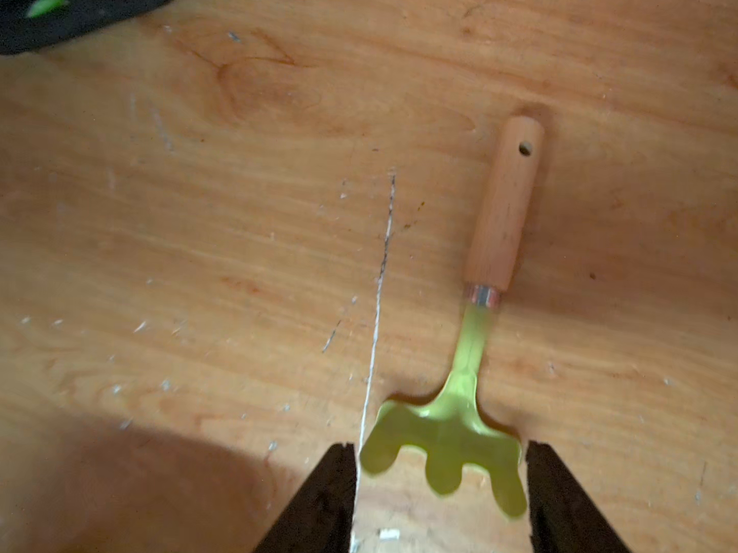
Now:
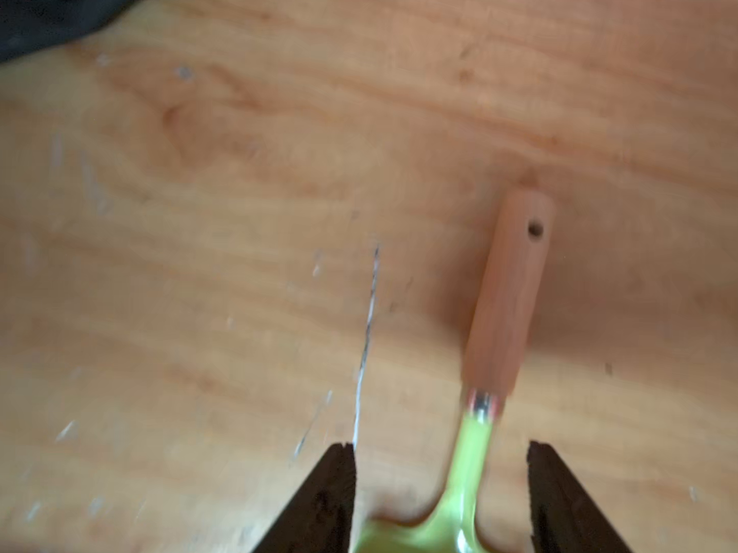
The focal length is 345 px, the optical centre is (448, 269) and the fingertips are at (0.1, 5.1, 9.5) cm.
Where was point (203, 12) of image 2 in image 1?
out of view
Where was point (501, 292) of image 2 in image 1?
[497, 204]
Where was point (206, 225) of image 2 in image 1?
[252, 160]
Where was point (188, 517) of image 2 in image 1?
[240, 396]
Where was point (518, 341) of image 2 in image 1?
[512, 244]
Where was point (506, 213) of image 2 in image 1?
[501, 139]
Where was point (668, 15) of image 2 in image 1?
out of view
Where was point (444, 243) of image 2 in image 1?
[450, 172]
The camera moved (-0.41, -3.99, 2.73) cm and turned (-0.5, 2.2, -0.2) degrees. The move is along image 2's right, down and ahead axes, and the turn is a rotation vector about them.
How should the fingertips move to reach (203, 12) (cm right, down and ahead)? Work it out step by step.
Same point in image 1: out of view, so can't triangulate
Depth ~ 17.2 cm
Right of the camera ~ -12.2 cm
Down from the camera ~ -12.0 cm
From the fingertips = (right, down, depth) - fingertips = (-12.2, -12.0, 17.2) - (0.1, 5.1, 9.5) = (-12.3, -17.1, 7.7) cm
Would closing now pinch that exact spot? no
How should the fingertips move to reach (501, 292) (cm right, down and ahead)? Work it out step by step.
Same point in image 1: (497, 204)
Lens distortion: small, but non-square pixels can throw off triangulation
Depth ~ 14.3 cm
Right of the camera = (x - centre x) * depth / focal length = (501 - 448) * 14.3 / 345 = 2.2 cm
Down from the camera = (y - centre y) * depth / focal length = (292 - 269) * 14.3 / 345 = 1.0 cm
From the fingertips = (right, down, depth) - fingertips = (2.2, 1.0, 14.3) - (0.1, 5.1, 9.5) = (2.1, -4.1, 4.8) cm
Would closing now pinch that exact spot? no
